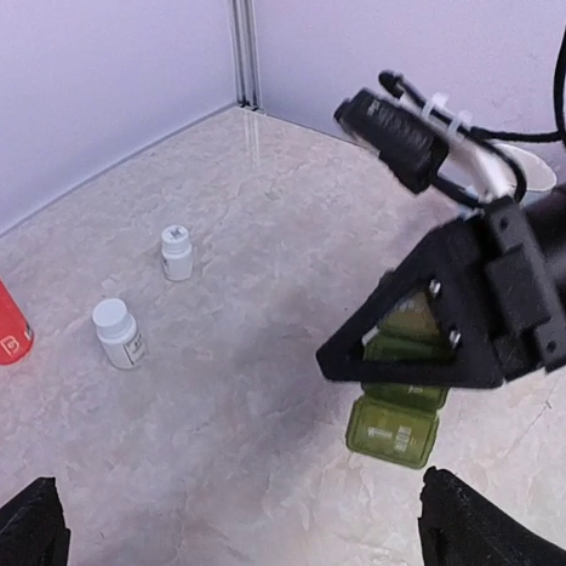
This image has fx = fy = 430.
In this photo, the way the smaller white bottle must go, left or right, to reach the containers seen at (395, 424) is right.
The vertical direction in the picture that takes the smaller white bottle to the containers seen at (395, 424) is down.
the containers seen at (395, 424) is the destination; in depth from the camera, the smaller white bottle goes closer
